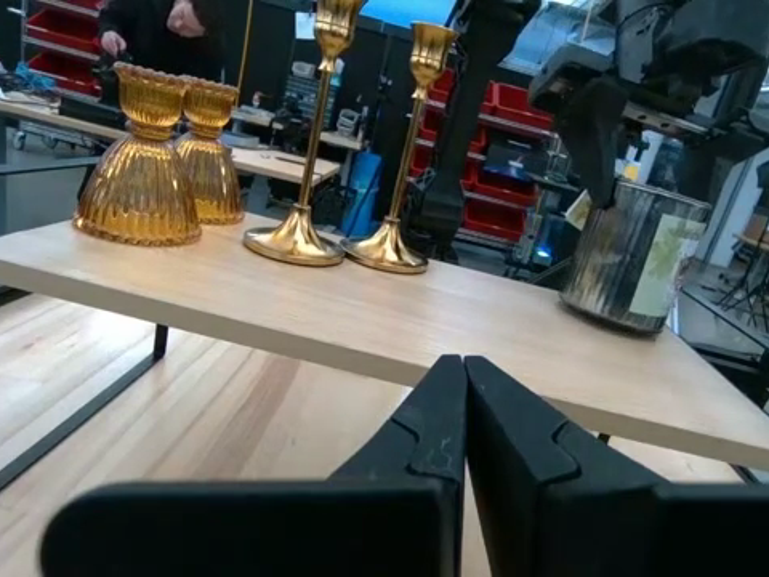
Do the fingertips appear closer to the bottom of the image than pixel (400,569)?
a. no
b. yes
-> a.
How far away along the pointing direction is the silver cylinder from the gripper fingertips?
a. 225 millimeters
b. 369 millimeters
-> a.
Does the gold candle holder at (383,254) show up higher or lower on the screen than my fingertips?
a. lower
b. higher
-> b.
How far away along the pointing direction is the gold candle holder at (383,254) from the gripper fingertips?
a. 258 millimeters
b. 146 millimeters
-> a.
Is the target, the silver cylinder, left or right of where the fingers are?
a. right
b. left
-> a.
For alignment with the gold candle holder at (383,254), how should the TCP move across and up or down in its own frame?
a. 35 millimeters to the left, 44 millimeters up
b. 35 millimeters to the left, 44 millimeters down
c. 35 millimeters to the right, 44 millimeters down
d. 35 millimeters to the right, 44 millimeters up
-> b.
